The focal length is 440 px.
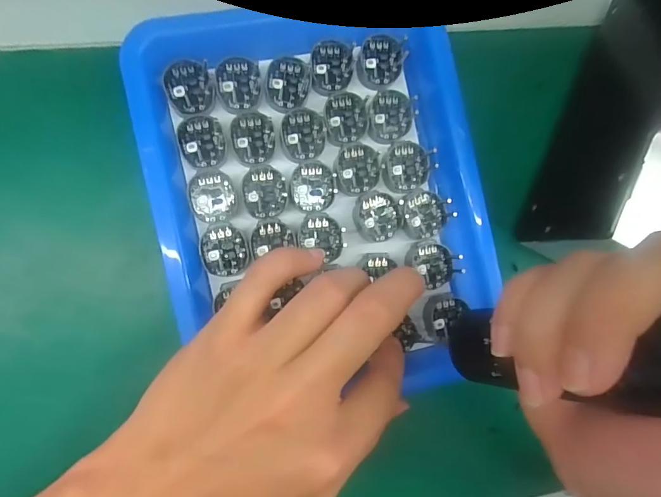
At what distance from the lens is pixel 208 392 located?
0.570 feet

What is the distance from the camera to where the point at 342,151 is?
243 millimetres

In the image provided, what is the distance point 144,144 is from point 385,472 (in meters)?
0.25

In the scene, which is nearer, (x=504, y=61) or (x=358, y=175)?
(x=358, y=175)

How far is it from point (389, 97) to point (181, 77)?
4.51 inches

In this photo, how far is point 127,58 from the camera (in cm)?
21.3

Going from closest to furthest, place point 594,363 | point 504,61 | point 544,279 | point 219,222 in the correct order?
point 594,363, point 544,279, point 219,222, point 504,61

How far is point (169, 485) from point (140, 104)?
17.3 centimetres

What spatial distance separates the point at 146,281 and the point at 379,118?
15.7 cm

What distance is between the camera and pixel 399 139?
0.821 ft

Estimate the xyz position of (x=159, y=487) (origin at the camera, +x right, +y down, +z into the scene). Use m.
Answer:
(-0.069, 0.096, 0.176)

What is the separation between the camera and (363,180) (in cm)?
24.5

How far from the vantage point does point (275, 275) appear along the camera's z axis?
18.2cm

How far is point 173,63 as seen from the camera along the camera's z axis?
0.738 ft

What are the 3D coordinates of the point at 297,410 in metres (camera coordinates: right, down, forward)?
(-0.012, 0.059, 0.158)

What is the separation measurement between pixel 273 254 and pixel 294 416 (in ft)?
0.22

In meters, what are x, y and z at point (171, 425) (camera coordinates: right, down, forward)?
(-0.066, 0.073, 0.181)

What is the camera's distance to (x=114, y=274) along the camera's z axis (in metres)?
0.23

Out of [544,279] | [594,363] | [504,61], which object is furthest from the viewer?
[504,61]

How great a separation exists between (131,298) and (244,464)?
11.3 centimetres

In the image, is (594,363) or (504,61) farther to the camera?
(504,61)

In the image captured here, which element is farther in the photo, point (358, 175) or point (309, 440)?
point (358, 175)

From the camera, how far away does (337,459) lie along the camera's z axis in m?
0.16
